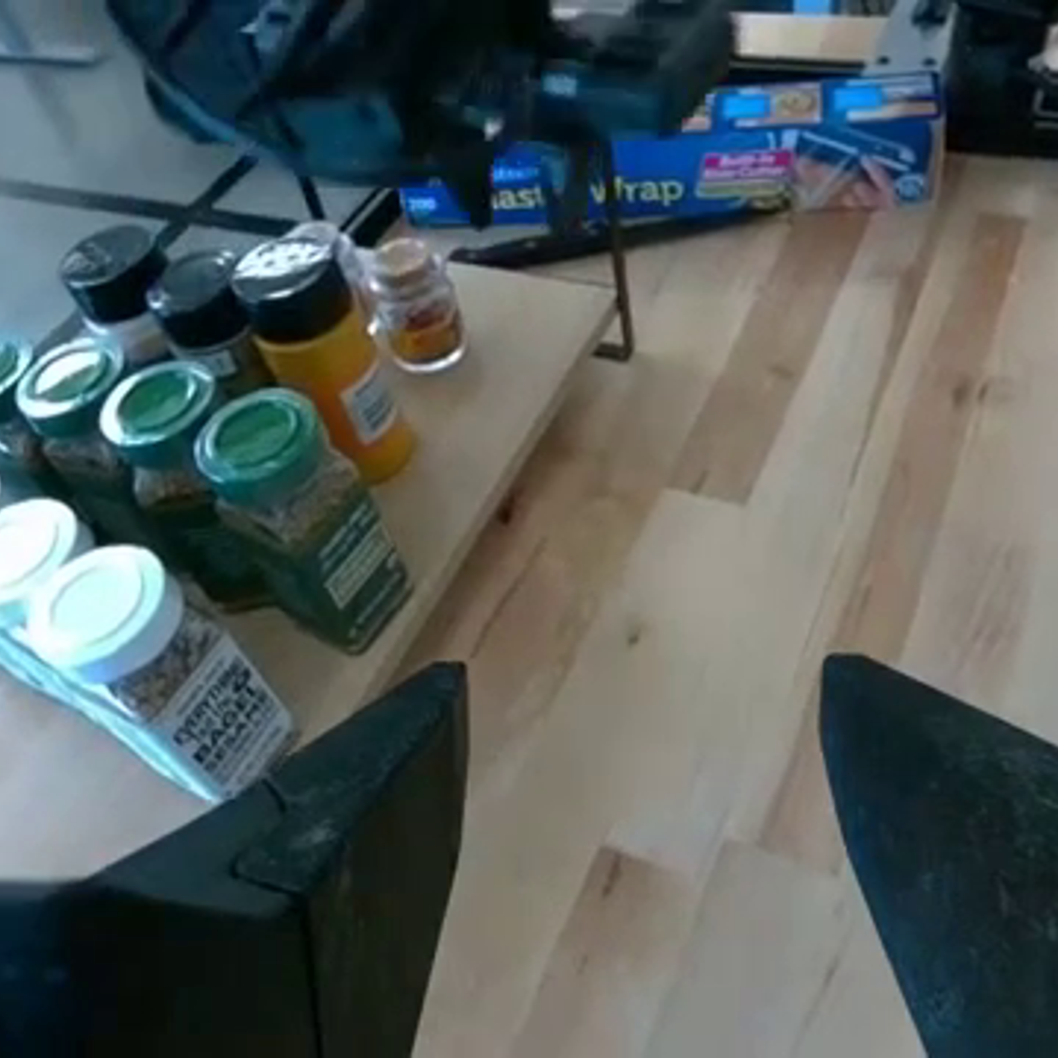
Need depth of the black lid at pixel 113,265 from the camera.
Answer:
It's roughly 40.7 cm from the lens.
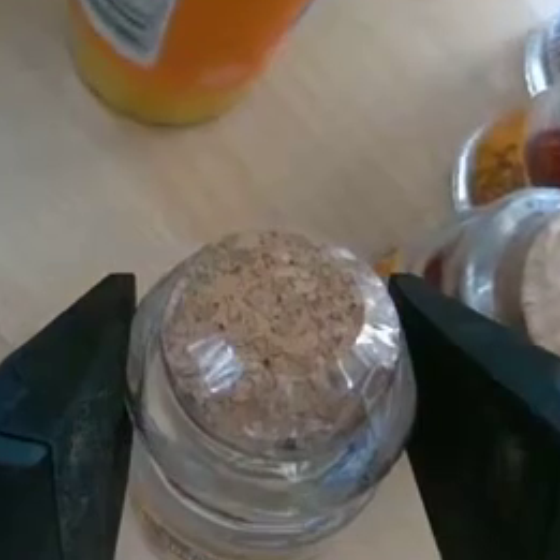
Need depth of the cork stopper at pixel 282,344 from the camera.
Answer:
It's roughly 8.5 cm from the lens.
